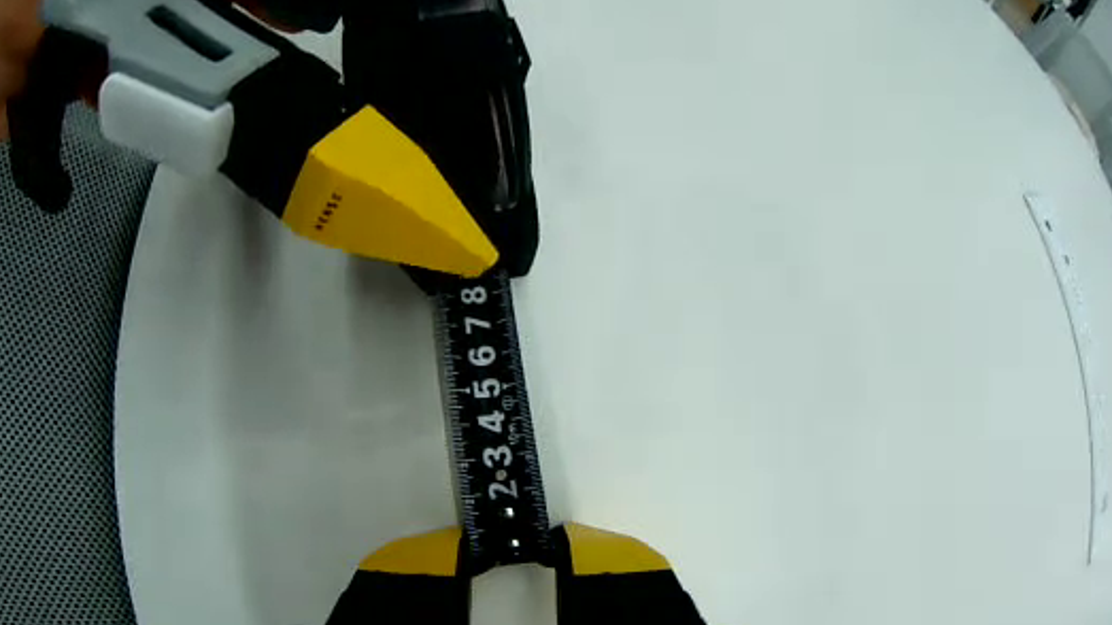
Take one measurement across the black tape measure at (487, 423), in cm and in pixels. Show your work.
Real size ≈ 2.3 cm
Endpoints: (446, 430), (530, 417)
Apparent size = √((530 - 446)² + (430 - 417)²) = 85 px
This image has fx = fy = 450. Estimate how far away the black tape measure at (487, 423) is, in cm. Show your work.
Depth = focal length · real size / apparent size = 450 · 2.3 / 85 = 12.2 cm
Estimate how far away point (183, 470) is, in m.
0.134
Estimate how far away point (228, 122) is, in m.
0.071
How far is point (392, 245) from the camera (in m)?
0.098
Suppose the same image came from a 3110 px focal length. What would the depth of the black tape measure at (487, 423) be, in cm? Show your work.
Depth = focal length · real size / apparent size = 3110 · 2.3 / 85 = 84.2 cm
